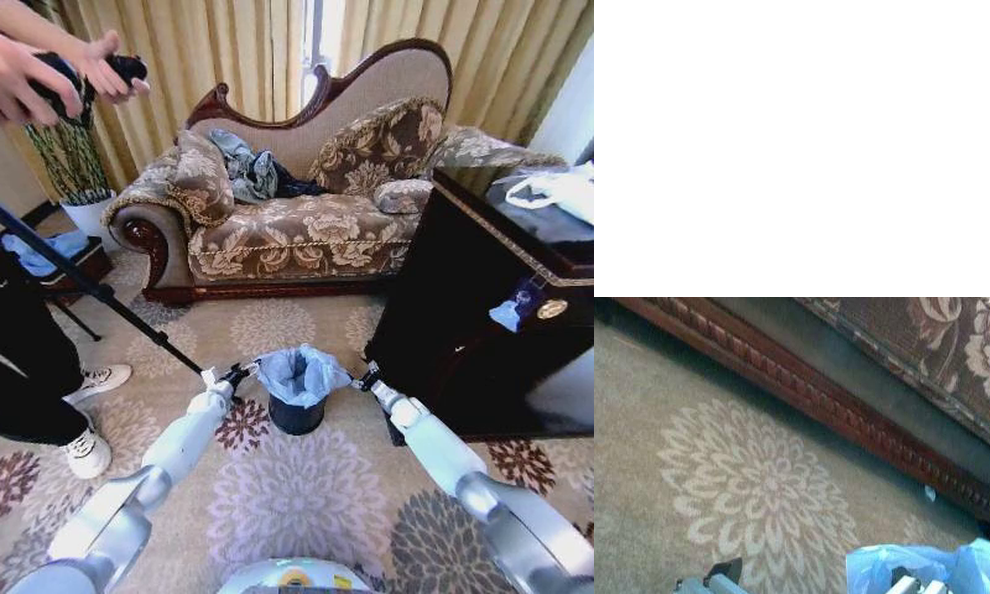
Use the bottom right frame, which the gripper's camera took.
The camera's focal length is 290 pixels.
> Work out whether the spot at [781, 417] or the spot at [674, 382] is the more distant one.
spot at [781, 417]
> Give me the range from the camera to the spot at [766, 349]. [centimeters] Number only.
64.8
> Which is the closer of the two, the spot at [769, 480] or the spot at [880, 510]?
spot at [769, 480]
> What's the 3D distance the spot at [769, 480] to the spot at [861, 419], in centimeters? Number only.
28.6
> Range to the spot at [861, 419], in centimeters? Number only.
75.0
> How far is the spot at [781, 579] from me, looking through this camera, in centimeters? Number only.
46.1
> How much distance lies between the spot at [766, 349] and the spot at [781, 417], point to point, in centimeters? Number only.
19.6
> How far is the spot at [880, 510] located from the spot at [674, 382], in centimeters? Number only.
57.9
